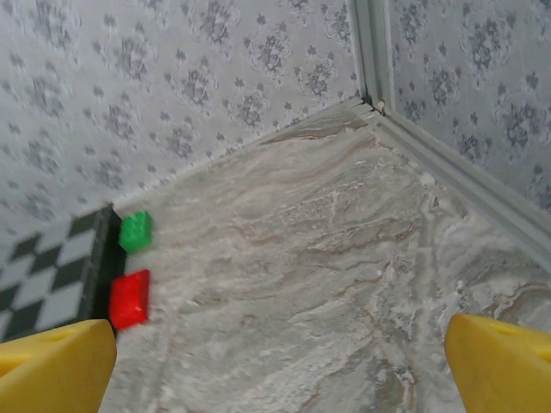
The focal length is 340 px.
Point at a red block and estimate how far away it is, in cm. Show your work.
Pixel: (129, 300)
Opposite edges: (127, 327), (130, 273)
Size in pixels = sqrt((130 - 127)^2 + (327 - 273)^2) = 54 px
Physical size ≈ 5.5 cm
Depth = focal length * physical size / size in pixels = 340 * 5.5 / 54 = 34.6 cm
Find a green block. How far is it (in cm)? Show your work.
Pixel: (136, 227)
Opposite edges: (120, 231), (151, 231)
Size in pixels = 151 - 120 = 31 px
Physical size ≈ 3.6 cm
Depth = focal length * physical size / size in pixels = 340 * 3.6 / 31 = 39.5 cm
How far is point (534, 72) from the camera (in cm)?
29.2
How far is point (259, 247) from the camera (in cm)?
35.9
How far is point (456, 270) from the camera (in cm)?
27.7
